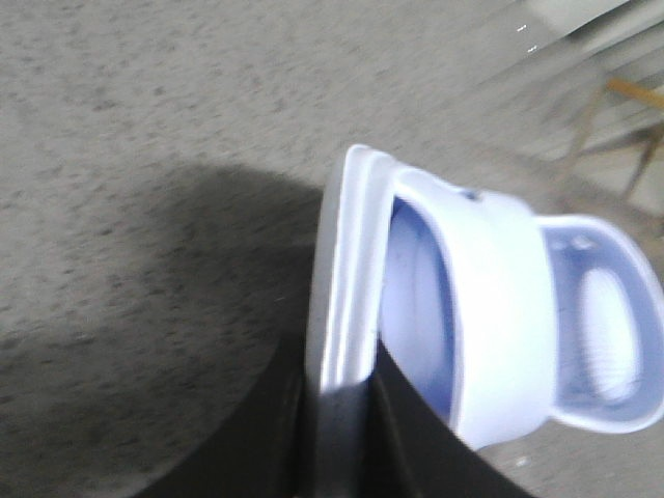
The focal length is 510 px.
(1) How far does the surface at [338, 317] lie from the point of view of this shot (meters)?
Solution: 0.100m
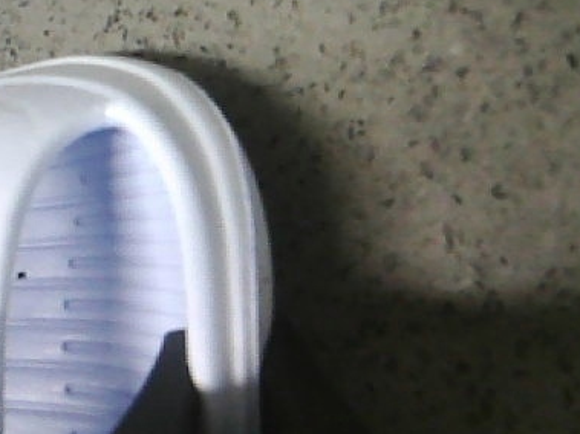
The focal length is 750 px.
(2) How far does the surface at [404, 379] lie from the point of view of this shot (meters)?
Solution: 0.128m
